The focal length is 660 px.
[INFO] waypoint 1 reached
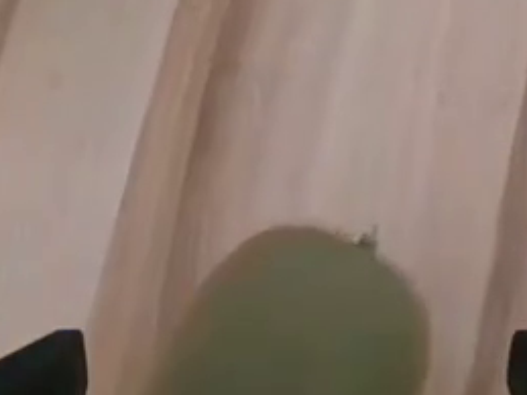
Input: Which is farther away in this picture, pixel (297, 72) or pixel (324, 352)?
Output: Pixel (297, 72).
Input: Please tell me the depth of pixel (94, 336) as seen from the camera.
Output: 15.3 centimetres.
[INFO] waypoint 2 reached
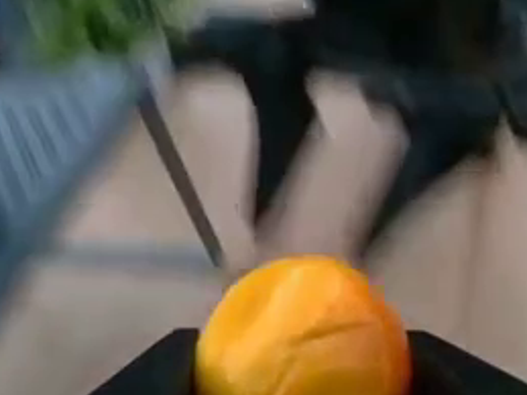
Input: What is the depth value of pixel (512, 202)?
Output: 42.5 centimetres.
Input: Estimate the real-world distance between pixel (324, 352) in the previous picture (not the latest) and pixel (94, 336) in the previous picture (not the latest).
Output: 5.7 centimetres.
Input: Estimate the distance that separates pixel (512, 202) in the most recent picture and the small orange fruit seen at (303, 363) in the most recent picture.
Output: 37.1 centimetres.
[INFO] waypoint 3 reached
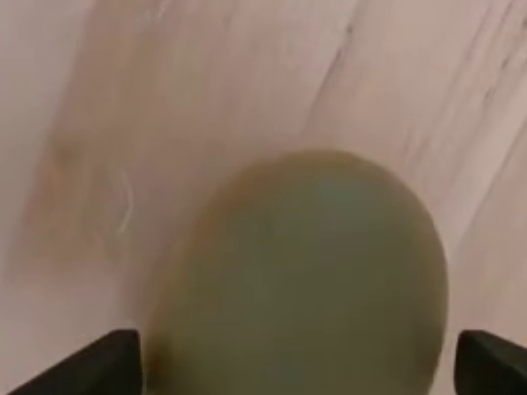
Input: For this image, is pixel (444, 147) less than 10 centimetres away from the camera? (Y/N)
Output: N.
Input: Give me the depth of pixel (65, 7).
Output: 11.9 centimetres.
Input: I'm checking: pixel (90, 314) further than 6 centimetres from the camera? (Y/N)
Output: Y.
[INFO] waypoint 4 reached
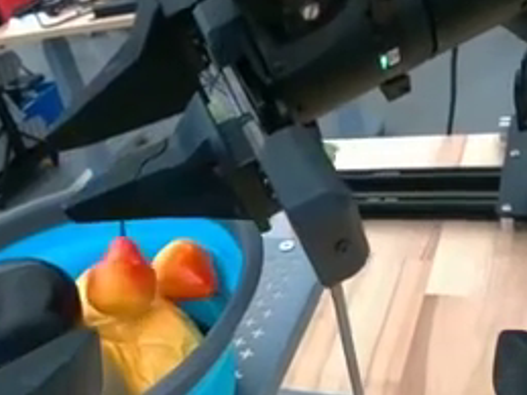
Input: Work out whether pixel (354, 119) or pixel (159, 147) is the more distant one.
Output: Pixel (354, 119).
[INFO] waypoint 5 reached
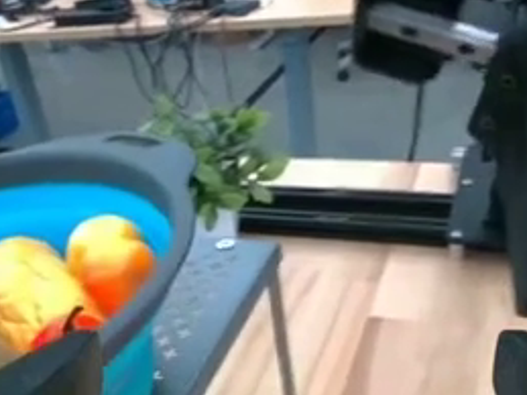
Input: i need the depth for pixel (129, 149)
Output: 30.2 centimetres.
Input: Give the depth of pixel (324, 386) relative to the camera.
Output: 48.2 centimetres.
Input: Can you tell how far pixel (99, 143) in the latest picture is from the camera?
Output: 31.5 centimetres.
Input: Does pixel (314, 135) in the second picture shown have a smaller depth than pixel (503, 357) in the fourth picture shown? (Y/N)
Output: N.
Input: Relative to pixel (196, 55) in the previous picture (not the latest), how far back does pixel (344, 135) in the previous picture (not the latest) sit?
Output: 234.9 centimetres.
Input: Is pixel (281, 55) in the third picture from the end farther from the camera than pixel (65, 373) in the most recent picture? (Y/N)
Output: Y.
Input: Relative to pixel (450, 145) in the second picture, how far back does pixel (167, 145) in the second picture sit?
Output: 11.8 centimetres.
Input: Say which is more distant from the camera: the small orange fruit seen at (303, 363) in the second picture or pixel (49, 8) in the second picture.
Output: Pixel (49, 8) in the second picture.
